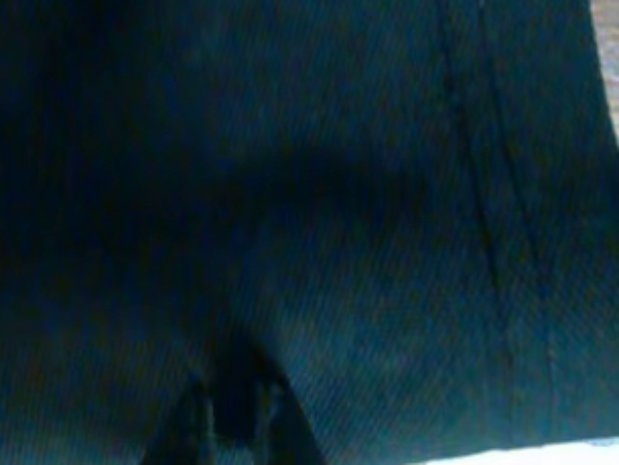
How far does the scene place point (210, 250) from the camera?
100mm

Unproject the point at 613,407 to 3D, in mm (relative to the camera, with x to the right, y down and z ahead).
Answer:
(48, 28, 116)

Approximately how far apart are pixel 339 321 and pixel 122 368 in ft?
0.113

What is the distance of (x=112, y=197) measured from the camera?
0.316 ft

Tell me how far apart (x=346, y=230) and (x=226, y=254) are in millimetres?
18

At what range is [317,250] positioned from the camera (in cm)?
10.0

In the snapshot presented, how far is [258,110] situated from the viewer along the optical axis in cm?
9.6

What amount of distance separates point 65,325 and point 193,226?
0.025m

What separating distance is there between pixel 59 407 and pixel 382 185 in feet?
0.198

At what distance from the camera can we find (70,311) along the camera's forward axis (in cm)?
9.9

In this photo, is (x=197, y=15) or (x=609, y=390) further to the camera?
(x=609, y=390)

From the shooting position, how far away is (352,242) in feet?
0.331

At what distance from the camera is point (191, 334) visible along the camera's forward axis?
4.00 inches

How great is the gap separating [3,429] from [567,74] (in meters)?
0.101

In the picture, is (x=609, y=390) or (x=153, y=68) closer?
(x=153, y=68)

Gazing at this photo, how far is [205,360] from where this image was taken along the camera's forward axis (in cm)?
10.2

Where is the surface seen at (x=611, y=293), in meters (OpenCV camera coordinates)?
(0.044, 0.009, 0.107)

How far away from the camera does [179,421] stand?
3.20 inches

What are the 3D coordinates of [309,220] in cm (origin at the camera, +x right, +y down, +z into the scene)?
(0.0, -0.2, 10.0)

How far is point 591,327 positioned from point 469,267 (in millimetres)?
21
